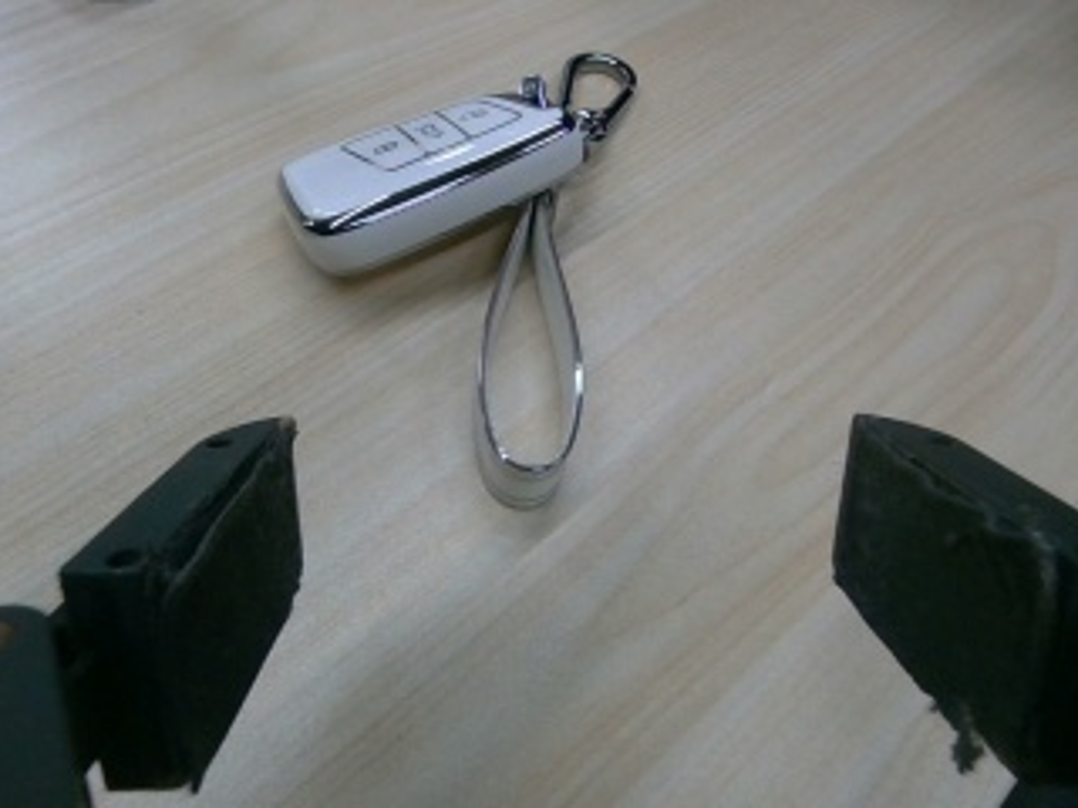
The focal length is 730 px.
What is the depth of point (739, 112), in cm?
21.8
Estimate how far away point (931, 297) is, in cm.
18.4
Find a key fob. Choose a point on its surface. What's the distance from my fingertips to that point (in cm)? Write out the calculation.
Where the fingertips would meet: pixel (574, 453), depth ~ 11.4 cm
Key fob: pixel (416, 176), depth ~ 15.7 cm
Forward = object depth - fingertip depth = 15.7 - 11.4 = 4.3 cm
Right of the fingertips ~ -3.0 cm
Down from the fingertips ~ -5.6 cm
Straight-line distance = sqrt(forward**2 + right**2 + down**2) = sqrt(4.3**2 + (-3.0)**2 + (-5.6)**2) = 7.7 cm
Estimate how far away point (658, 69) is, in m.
0.23
